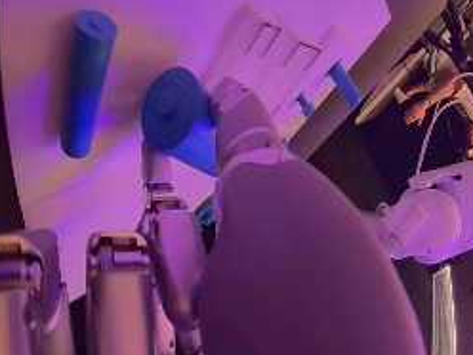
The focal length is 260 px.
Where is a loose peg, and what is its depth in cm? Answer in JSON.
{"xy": [86, 81], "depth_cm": 7.6}
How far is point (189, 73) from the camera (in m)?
0.116
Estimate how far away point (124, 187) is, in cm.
18.5
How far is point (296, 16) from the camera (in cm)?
15.0
